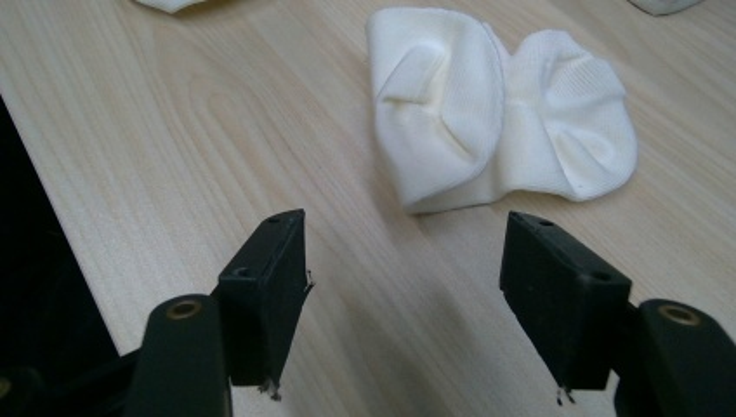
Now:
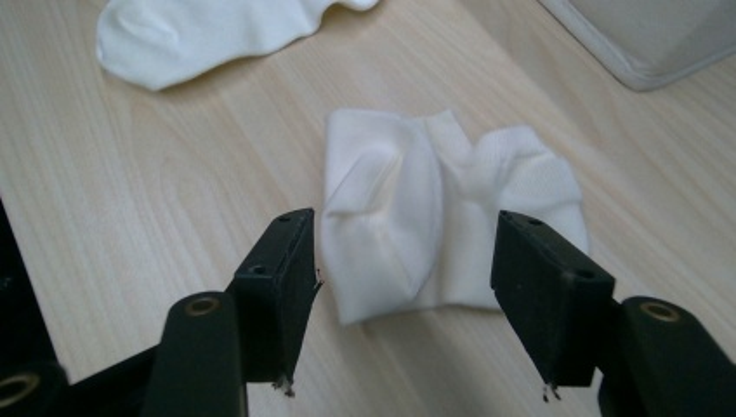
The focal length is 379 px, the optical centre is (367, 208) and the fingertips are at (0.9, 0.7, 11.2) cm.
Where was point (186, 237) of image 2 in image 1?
[220, 146]
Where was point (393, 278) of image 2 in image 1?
[453, 162]
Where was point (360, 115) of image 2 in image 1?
[405, 12]
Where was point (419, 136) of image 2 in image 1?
[471, 23]
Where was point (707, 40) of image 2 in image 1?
out of view
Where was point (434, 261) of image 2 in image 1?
[495, 148]
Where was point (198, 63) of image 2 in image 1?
out of view
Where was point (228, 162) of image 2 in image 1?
[260, 77]
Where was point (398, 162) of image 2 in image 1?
[446, 59]
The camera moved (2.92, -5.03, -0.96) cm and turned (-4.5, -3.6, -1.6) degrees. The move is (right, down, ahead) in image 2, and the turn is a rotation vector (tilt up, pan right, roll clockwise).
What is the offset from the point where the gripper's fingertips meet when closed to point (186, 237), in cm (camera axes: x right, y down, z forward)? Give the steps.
Match in image 1: (220, 146)
Lens distortion: small
Without the rotation = (220, 146) rotated by (4.5, 3.6, 1.6) degrees = (247, 113)
Shift in y = 113 - 237 = -124 px
Pixels from centre = 113 - 208 = -95 px
Depth = (focal length × move down - pixels from centre × move ahead) / shift = (379 × (-5.03) - (-95) × (-0.96)) / (-124) = (-1906.37 - 91.2) / (-124) = -1997.57 / (-124) = 16.1 cm
Right of the camera = (x - centre x) × depth / focal length = (186 - 367) × 16.1 / 379 = -7.7 cm
Down from the camera = (y - centre y) × depth / focal length = (237 - 208) × 16.1 / 379 = 1.2 cm
From the fingertips = (right, down, depth) - fingertips = (-7.7, 1.2, 16.1) - (0.9, 0.7, 11.2) = (-8.6, 0.5, 4.9) cm
Between the fingers? no
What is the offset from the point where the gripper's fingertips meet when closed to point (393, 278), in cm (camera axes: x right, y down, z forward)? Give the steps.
Match in image 1: (453, 162)
Lens distortion: small
Without the rotation = (453, 162) rotated by (4.5, 3.6, 1.6) degrees = (481, 133)
Shift in y = 133 - 278 = -145 px
Pixels from centre = 133 - 208 = -75 px
Depth = (focal length × move down - pixels from centre × move ahead) / shift = (379 × (-5.03) - (-75) × (-0.96)) / (-145) = (-1906.37 - 72) / (-145) = -1978.37 / (-145) = 13.6 cm
Right of the camera = (x - centre x) × depth / focal length = (393 - 367) × 13.6 / 379 = 0.9 cm
Down from the camera = (y - centre y) × depth / focal length = (278 - 208) × 13.6 / 379 = 2.5 cm
From the fingertips = (right, down, depth) - fingertips = (0.9, 2.5, 13.6) - (0.9, 0.7, 11.2) = (0.0, 1.8, 2.4) cm
Between the fingers? no
